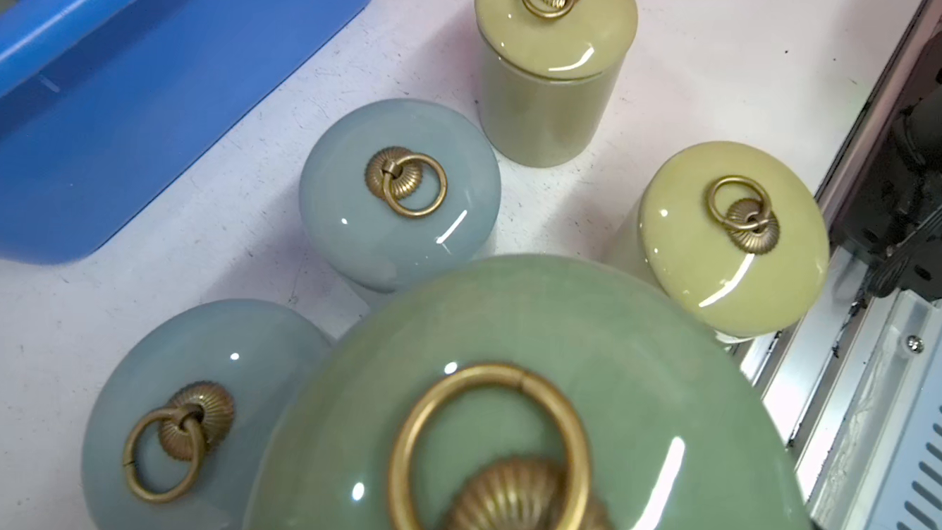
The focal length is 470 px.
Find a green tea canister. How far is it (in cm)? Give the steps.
Pixel: (507, 404)
Edges: (265, 458), (787, 458)
Apparent size = 787 - 265 = 522 px
Actual size ≈ 7.0 cm
Distance = focal length · actual size / apparent size = 470 · 7.0 / 522 = 6.3 cm
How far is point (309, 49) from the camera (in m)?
0.30
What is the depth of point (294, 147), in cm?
28.4
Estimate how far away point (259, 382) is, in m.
0.15
